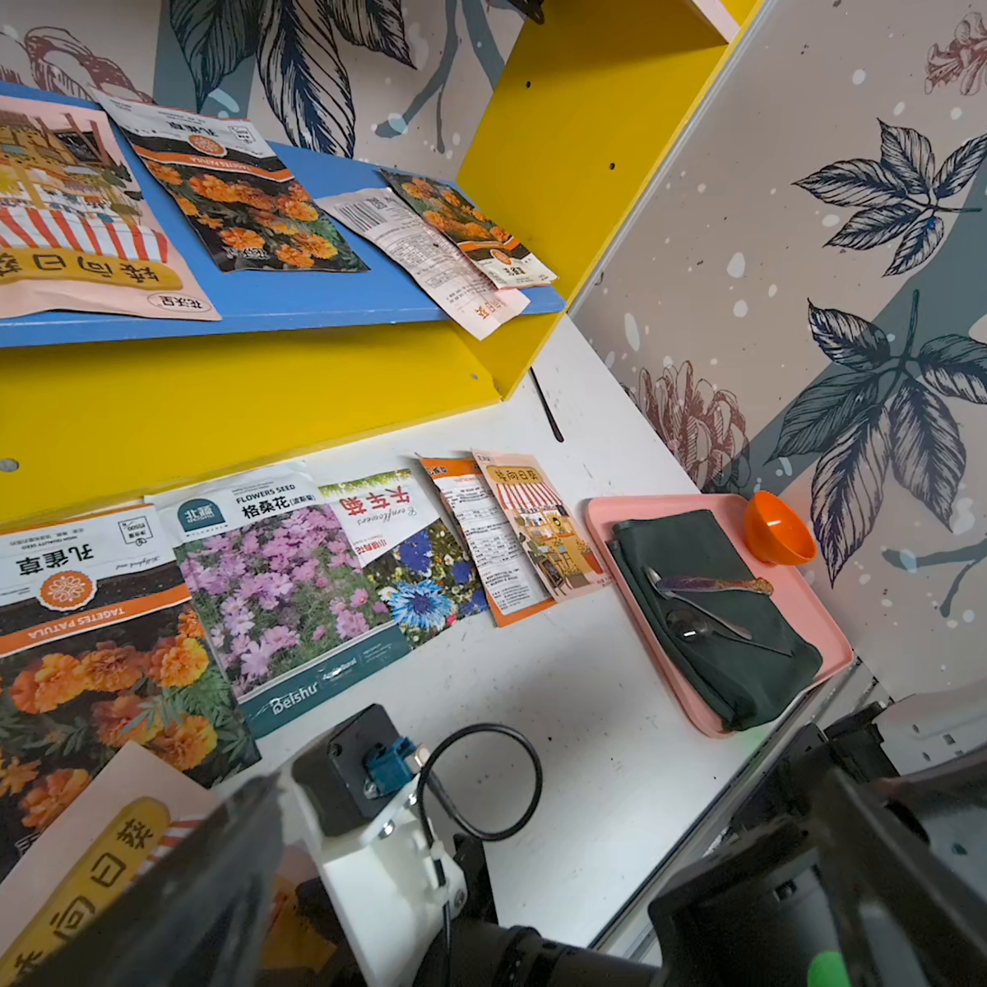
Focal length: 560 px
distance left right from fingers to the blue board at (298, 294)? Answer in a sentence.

Compared with the fingertips, the blue board at (298, 294) sits off to the side by 16.2 centimeters to the left.

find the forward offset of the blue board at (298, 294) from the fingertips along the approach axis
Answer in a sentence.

The approach-axis offset between the TCP and the blue board at (298, 294) is 31.0 centimeters.

